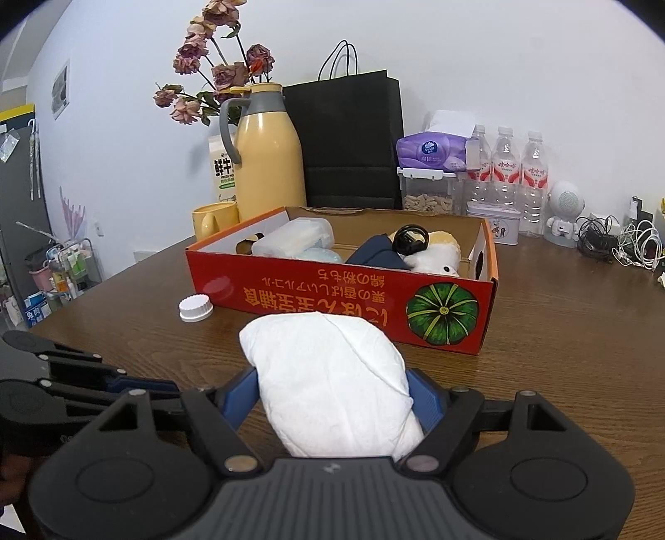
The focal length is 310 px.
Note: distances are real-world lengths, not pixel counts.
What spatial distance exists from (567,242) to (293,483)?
684 mm

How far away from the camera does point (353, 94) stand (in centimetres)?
51.3

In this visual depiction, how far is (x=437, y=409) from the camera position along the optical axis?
0.326 ft

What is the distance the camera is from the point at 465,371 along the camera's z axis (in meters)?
0.229

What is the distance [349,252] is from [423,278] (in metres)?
0.262

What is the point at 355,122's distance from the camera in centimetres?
54.0

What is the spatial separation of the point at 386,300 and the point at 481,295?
0.256ft

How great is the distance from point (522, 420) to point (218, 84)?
712 millimetres

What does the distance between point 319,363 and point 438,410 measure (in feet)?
0.170

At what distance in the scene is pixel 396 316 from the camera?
25.6 cm

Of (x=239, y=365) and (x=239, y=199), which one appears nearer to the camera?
(x=239, y=365)

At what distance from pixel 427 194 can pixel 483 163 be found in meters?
0.148

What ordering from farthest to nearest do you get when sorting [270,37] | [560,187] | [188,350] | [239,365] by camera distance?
1. [270,37]
2. [560,187]
3. [188,350]
4. [239,365]

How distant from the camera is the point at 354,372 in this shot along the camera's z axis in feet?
0.400

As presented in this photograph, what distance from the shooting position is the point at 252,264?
29.2 centimetres

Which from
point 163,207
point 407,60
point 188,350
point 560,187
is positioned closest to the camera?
point 188,350

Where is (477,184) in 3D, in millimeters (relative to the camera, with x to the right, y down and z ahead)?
(293, -235, 553)

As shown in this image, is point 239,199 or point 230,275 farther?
point 239,199

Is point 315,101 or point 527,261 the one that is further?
point 315,101

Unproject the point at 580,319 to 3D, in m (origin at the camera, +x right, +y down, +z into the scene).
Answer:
(0.285, 0.023, 0.273)

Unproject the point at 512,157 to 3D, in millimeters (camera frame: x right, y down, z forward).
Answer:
(366, -292, 510)

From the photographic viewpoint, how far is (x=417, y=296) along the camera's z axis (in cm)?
23.8

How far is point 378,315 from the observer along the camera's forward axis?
263 mm
